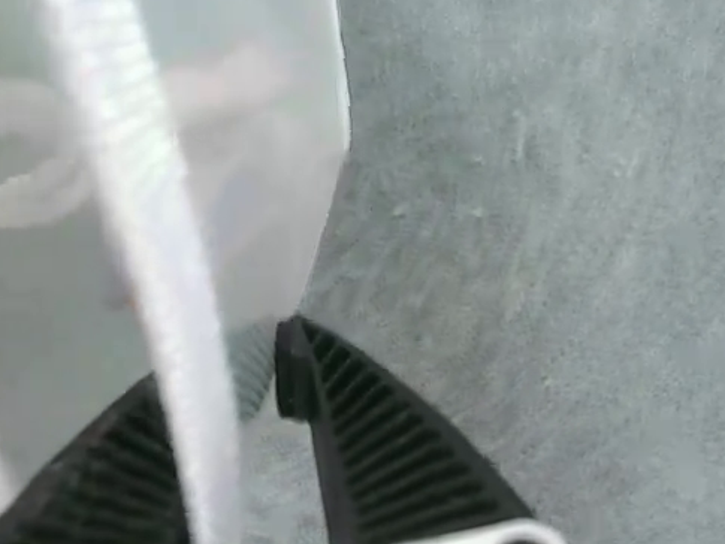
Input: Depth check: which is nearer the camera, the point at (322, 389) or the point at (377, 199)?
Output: The point at (322, 389)
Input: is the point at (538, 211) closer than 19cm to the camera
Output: No
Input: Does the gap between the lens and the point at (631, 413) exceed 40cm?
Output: No
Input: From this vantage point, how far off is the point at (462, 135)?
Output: About 28.2cm
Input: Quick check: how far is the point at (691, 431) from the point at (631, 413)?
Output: About 3.2cm
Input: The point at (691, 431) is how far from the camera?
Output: About 32.0cm
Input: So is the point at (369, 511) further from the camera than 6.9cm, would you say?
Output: Yes
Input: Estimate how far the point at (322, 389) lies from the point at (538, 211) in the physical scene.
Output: About 19.7cm
